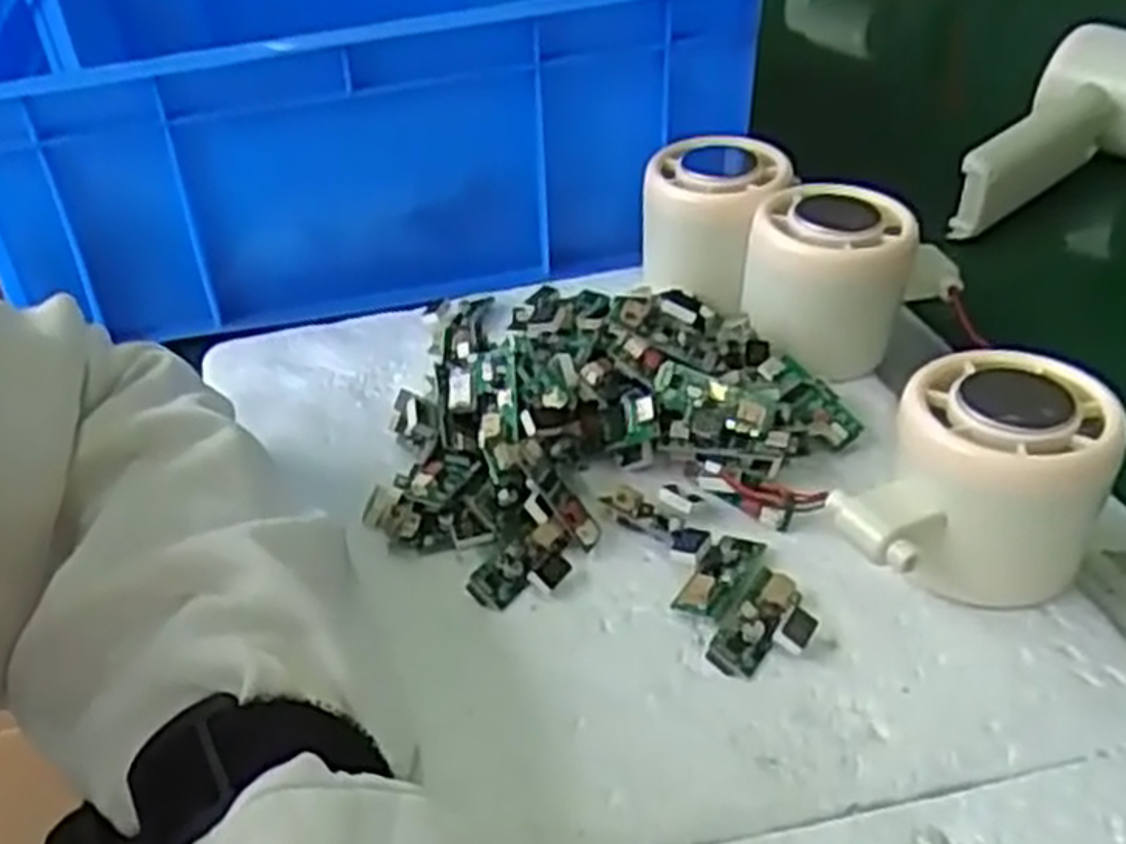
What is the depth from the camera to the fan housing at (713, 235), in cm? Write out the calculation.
Opposite edges: (721, 134), (721, 313)
Actual span across the view ≈ 7.2 cm
Span in the image = 313 − 134 = 179 px
Focal length ≈ 1130 px
Depth = focal length × actual span ÷ span in the image = 1130 × 7.2 ÷ 179 = 45.5 cm
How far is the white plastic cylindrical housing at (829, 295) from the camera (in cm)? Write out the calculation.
Opposite edges: (829, 183), (829, 382)
Actual span across the view ≈ 7.3 cm
Span in the image = 382 − 183 = 199 px
Depth = focal length × actual span ÷ span in the image = 1130 × 7.3 ÷ 199 = 41.5 cm
